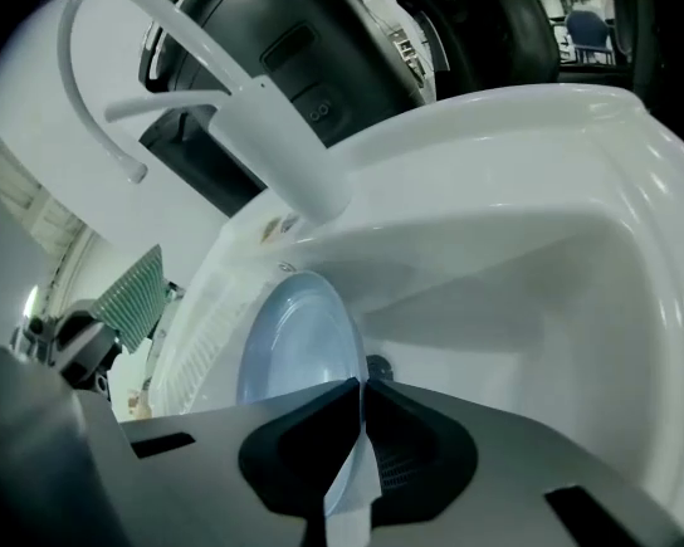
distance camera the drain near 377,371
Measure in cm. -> 22.3 centimetres.
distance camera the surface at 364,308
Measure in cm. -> 22.4 centimetres.
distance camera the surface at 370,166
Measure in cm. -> 16.0 centimetres.
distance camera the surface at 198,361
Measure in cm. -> 29.7 centimetres.
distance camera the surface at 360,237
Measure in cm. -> 13.6 centimetres.
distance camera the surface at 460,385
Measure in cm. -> 14.9 centimetres.
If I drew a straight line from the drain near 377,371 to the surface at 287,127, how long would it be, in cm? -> 26.3 centimetres.
